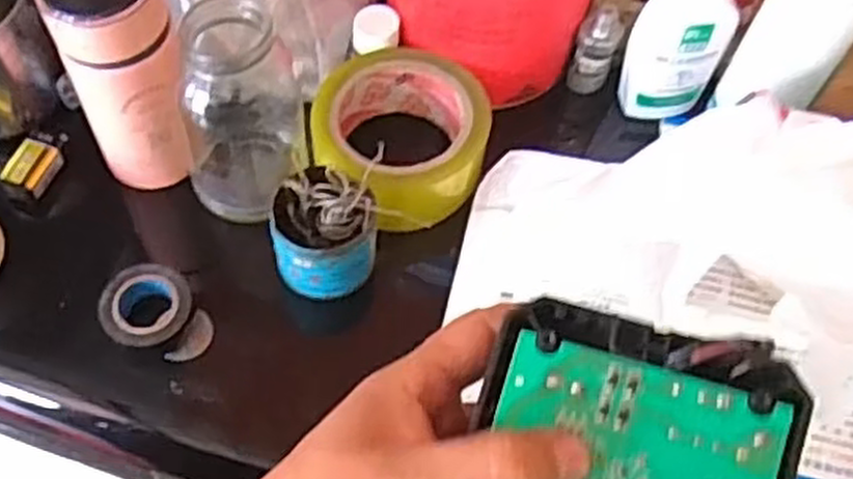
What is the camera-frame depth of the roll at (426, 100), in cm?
49.7
